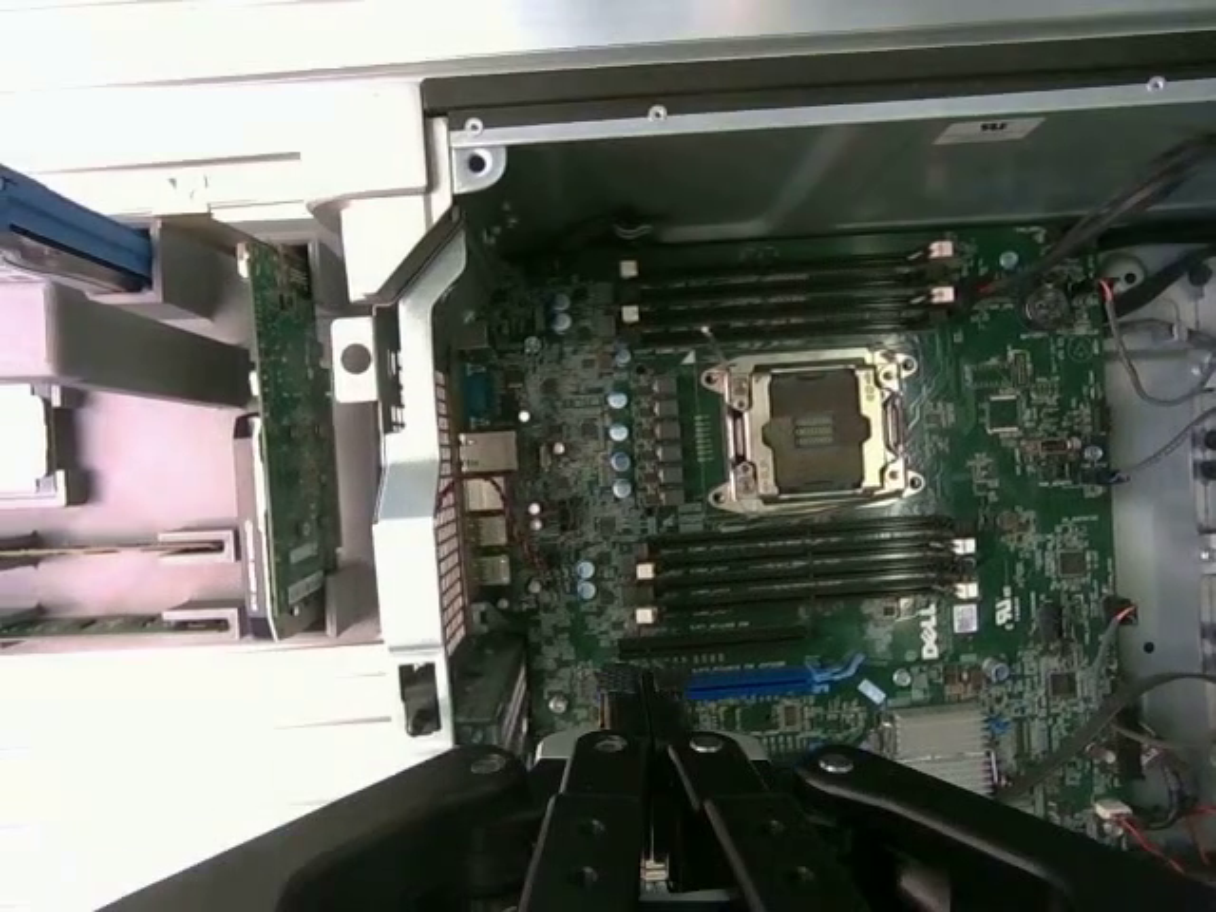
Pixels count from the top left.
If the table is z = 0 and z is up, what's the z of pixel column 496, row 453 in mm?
38 millimetres.
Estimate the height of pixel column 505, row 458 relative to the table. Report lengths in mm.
38 millimetres.
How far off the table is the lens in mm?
361 millimetres.
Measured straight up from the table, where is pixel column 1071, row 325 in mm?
0 millimetres.
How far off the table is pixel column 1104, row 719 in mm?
21 millimetres.
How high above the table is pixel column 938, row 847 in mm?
276 millimetres.
